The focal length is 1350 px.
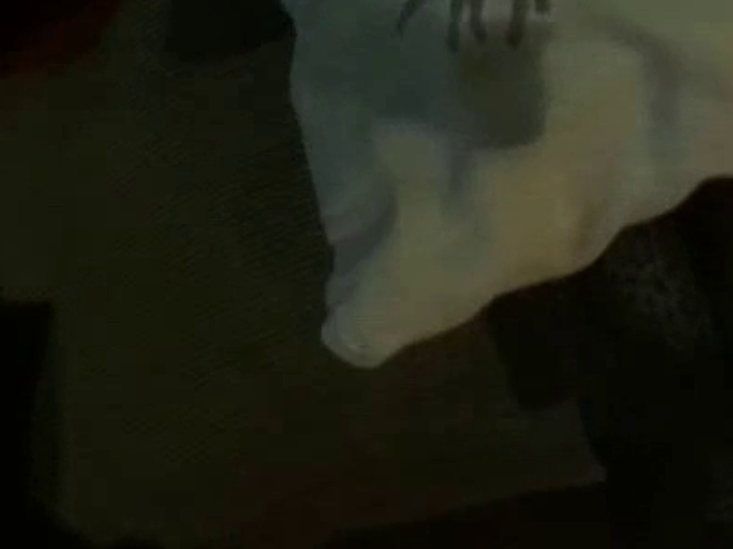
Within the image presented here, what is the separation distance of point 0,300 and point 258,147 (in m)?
0.385

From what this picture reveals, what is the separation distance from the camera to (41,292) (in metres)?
1.087

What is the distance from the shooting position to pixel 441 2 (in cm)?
36.0

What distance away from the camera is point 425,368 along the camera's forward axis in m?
0.814

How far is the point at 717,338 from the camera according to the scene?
1.601ft

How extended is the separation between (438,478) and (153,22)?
378mm

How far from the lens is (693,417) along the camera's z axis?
51.5 centimetres

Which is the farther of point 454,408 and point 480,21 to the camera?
point 454,408

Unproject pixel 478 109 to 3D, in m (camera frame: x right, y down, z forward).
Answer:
(0.028, -0.043, 0.355)

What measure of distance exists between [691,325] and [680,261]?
2.5 centimetres

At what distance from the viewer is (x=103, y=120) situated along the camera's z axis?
1010 mm

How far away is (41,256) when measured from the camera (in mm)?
1086

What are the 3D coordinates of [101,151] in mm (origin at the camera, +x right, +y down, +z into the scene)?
(-203, -94, 1012)

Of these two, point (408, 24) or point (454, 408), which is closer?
point (408, 24)

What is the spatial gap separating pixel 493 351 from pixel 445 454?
0.089 meters

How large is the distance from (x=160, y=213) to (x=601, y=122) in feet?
2.140

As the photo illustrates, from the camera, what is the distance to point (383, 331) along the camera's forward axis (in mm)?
374

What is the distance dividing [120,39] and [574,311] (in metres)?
0.553

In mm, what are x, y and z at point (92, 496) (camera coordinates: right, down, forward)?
(-210, 170, 1024)

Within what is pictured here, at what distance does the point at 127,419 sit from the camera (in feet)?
3.259
